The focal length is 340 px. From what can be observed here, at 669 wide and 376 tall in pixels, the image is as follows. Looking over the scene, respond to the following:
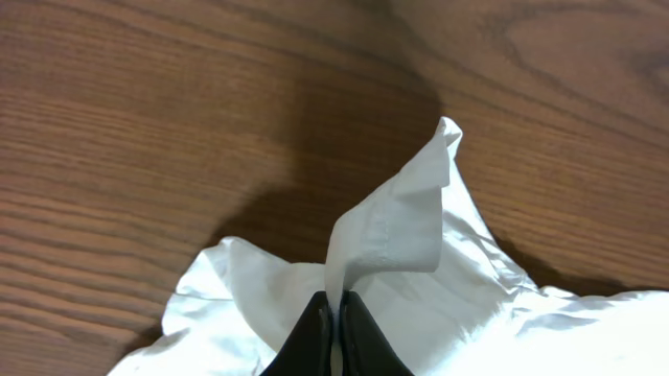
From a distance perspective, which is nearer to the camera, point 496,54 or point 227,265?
point 227,265

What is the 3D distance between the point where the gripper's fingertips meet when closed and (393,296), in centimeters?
11.8

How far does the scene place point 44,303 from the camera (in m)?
0.201

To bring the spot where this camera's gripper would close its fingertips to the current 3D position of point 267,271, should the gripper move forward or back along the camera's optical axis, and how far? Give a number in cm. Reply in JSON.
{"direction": "forward", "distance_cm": 10.4}

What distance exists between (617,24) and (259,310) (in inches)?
12.10

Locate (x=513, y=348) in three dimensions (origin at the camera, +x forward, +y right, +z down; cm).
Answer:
(21.7, 11.4, 10.3)

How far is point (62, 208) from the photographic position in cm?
20.4

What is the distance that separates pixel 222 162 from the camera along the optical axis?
0.212 meters

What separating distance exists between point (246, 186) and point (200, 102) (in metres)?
0.060

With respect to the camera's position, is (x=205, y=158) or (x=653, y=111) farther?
(x=653, y=111)

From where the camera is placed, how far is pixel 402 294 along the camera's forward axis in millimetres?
206

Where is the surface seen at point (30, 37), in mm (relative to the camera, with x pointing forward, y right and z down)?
(205, -187, -93)

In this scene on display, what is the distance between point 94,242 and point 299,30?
18.4cm

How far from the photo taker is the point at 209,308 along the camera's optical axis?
0.200 metres

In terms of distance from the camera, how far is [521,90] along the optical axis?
0.230 meters

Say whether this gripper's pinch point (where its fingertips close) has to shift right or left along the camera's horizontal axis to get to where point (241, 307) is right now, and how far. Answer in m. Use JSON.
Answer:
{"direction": "left", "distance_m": 0.052}

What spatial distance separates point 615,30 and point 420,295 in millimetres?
231

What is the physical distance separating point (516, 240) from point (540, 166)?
5.3cm

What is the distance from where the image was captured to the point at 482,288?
0.695 feet

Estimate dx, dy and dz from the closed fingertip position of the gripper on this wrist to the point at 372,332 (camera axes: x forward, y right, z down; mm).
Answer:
(-28, 8, -5)

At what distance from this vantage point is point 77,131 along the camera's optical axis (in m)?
0.206

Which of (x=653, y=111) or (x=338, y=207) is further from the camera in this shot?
(x=653, y=111)

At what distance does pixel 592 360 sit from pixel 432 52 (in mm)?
233

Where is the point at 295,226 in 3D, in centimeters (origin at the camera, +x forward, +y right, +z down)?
(21.5, -2.6, 2.3)

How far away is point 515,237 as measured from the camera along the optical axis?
227 mm
